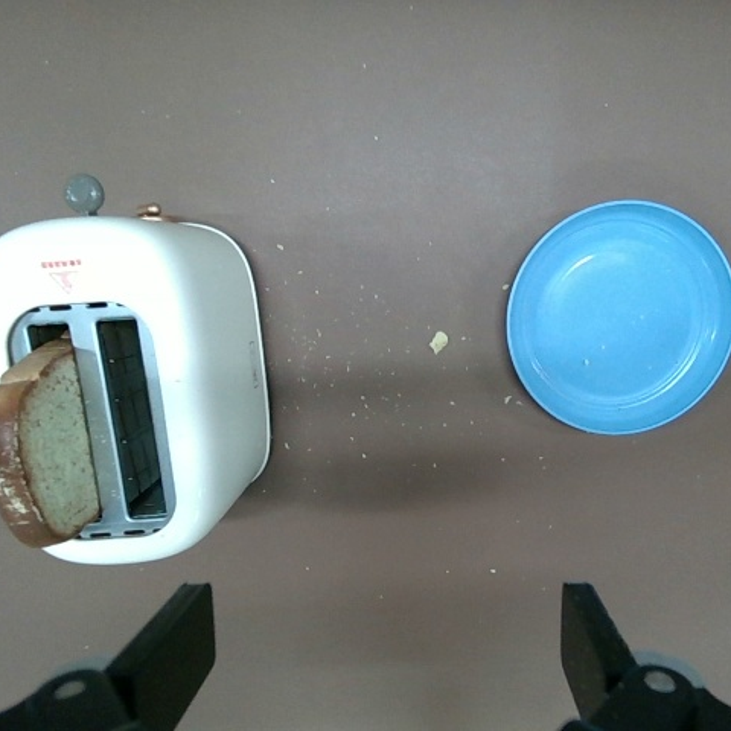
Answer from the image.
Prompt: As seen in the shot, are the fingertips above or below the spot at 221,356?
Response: The fingertips appear below the spot at 221,356 in the shot.

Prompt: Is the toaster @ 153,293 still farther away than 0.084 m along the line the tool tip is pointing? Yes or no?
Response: yes

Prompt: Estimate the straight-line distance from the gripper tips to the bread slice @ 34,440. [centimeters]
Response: I estimate 24.9 cm.

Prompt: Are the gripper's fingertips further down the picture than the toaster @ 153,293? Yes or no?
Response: Yes.

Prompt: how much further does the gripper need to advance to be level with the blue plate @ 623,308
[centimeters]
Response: About 35.7 cm along the axis.

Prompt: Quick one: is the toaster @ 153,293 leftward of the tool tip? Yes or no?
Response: yes

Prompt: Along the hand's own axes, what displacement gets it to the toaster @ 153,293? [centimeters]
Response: Shift 15.3 cm to the left, 9.2 cm up and 19.3 cm forward.

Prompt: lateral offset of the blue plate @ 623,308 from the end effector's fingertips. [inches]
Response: Looks like 7.1 in to the right.

